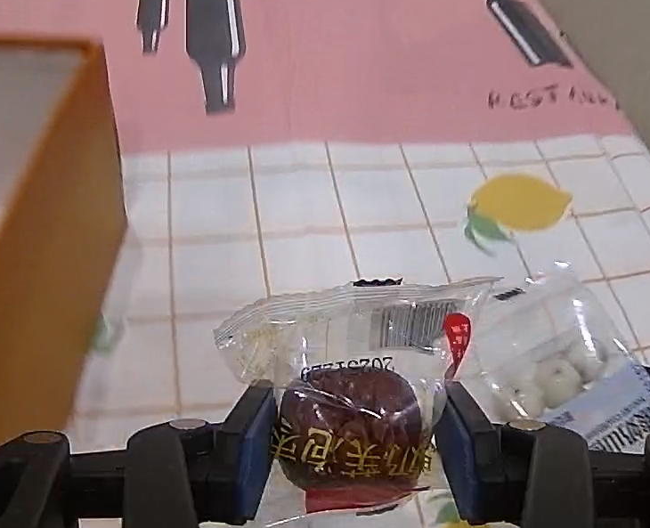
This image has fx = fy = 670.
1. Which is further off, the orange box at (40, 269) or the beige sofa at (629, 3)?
I'd go with the beige sofa.
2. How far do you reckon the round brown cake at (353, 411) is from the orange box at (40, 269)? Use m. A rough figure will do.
My estimate is 0.15 m.
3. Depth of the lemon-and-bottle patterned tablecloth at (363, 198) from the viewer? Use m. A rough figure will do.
I'd estimate 0.38 m.
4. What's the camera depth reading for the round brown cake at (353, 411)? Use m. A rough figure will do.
It's about 0.13 m away.
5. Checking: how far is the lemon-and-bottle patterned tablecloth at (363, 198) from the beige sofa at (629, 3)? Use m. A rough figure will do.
Straight line: 0.44 m.
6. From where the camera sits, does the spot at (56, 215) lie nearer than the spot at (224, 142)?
yes
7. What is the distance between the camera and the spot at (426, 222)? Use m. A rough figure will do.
Estimated at 0.38 m.
